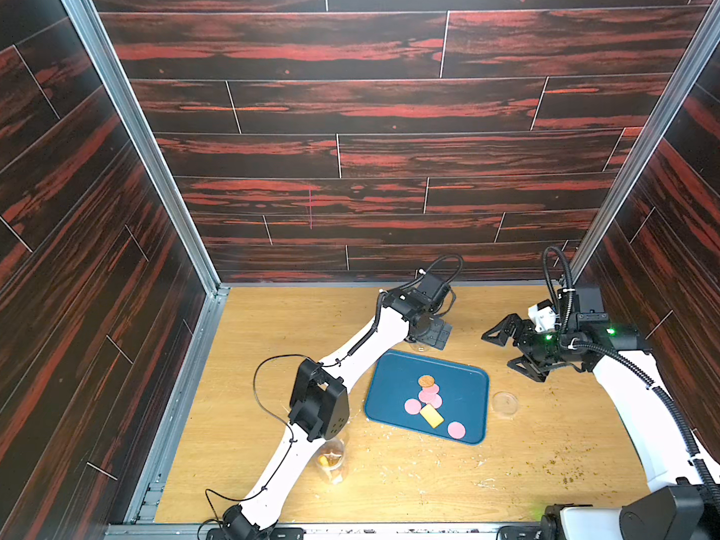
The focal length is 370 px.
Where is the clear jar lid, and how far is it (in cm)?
(505, 405), 95.6 cm
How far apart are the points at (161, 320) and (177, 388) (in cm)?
20.4
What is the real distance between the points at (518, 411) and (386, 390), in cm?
33.9
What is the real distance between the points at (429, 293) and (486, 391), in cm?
36.9
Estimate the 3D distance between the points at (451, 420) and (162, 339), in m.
0.78
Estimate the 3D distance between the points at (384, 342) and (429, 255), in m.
0.58
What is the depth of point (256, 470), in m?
0.85
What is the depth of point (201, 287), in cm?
122.3
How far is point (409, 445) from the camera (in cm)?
88.8
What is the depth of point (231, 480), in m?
0.83
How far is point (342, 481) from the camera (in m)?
0.83
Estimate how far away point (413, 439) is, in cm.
89.9
